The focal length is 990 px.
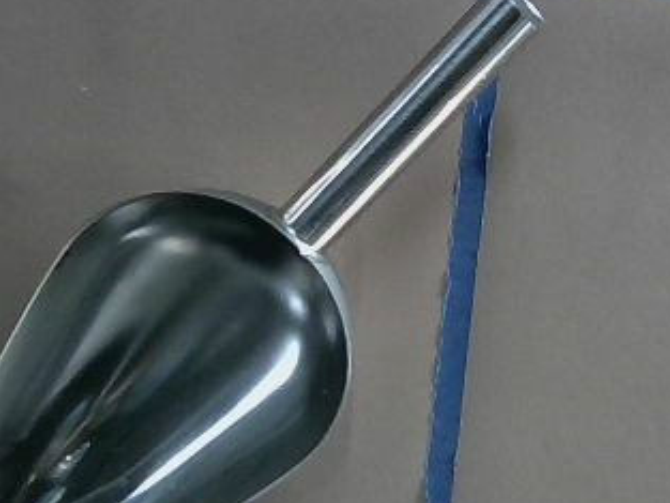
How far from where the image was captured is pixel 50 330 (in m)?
0.314

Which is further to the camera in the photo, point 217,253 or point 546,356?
point 546,356

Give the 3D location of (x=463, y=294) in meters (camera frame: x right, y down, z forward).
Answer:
(0.044, 0.015, 0.337)

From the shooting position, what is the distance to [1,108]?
34.4 cm

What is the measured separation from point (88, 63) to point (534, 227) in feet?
0.526

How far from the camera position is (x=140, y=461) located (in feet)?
1.058

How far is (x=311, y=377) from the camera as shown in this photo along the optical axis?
12.22 inches

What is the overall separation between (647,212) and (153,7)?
181 millimetres

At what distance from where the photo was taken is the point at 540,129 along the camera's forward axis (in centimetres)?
33.2

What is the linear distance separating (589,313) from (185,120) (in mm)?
153

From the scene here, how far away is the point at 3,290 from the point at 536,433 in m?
0.190

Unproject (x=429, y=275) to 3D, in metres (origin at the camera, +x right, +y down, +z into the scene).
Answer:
(0.032, 0.008, 0.338)

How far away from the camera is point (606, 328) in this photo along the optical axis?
1.098 feet

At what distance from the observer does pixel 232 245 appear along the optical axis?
301mm

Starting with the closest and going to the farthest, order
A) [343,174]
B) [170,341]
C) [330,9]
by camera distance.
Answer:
[343,174]
[170,341]
[330,9]

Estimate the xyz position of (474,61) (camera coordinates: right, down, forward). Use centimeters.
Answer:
(3.9, -5.4, 27.9)

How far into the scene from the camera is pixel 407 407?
1.120 feet

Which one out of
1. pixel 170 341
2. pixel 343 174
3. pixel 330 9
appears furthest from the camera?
pixel 330 9

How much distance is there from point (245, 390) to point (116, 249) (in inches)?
2.31

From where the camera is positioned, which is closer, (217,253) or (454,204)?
(217,253)

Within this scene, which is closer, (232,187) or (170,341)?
(170,341)

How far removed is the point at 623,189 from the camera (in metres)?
0.331

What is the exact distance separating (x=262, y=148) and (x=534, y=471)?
0.146 meters
